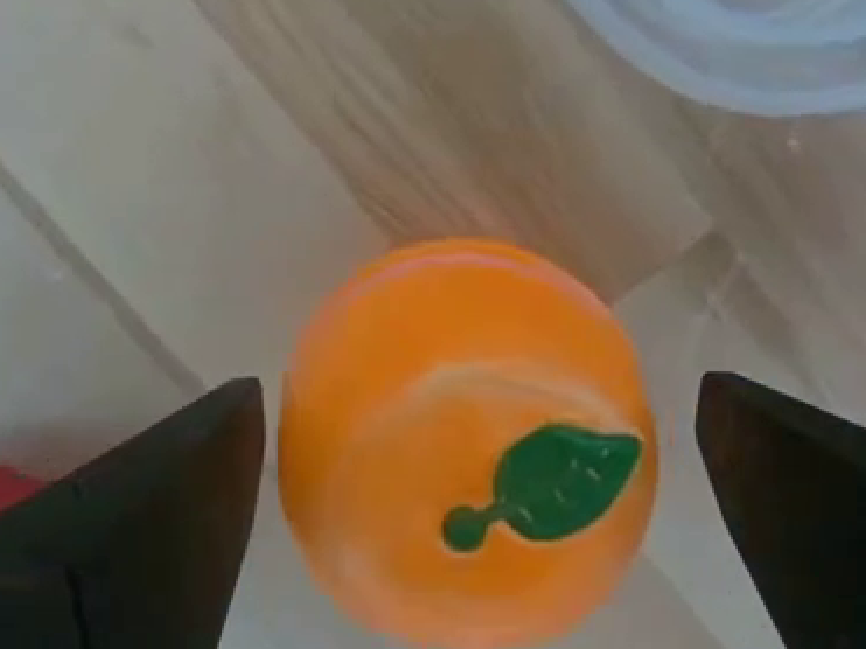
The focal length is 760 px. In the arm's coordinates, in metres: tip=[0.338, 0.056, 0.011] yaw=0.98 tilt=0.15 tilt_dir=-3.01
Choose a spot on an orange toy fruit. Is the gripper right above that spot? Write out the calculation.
Orange toy fruit: pixel (463, 440)
Spot straight below the gripper: (485, 402)
Offset right in the picture ≈ -0.003 m
Offset up in the picture ≈ 0.005 m, after correcting for the viewing angle (in raw pixels, the point is below the landing spot)
Picture right, in the arm's axes = (cos(yaw), sin(yaw)) = (cos(0.98), sin(0.98)) = (0.557, 0.830)
Picture up, in the arm's axes = (-sin(yaw), cos(yaw)) = (-0.830, 0.557)
Move = offset right * picture right + offset up * picture up = -0.003 * (0.557, 0.830) + 0.005 * (-0.830, 0.557) = (-0.006, 0.000) m
Target = tip + move = (0.338, 0.056) + (-0.006, 0.000) = (0.332, 0.056) m
Length of the move = sqrt((-0.006)^2 + 0.000^2) = 0.006 m
Lined up (within 0.02 m)? 0.006 < 0.02, so yes
